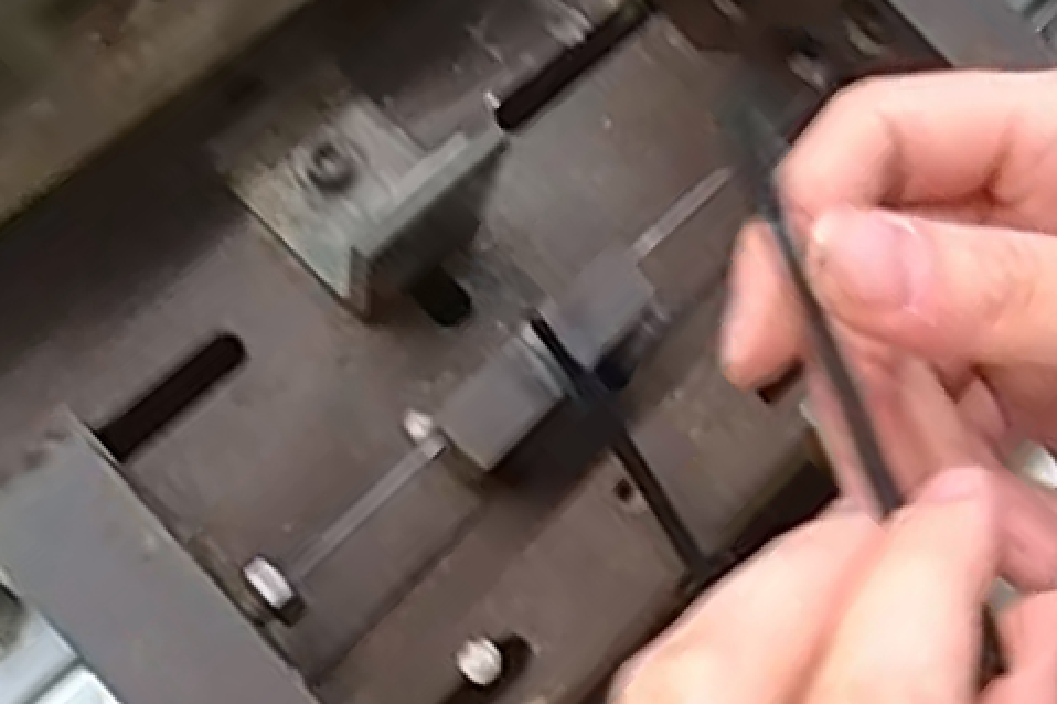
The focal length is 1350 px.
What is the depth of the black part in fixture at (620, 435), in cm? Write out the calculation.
Edges: (534, 313), (707, 574)
Real span ~ 6.1 cm
Apparent span = sqrt((707 - 534)**2 + (574 - 313)**2) = 313 px
Depth = focal length * real span / apparent span = 1350 * 6.1 / 313 = 26.3 cm
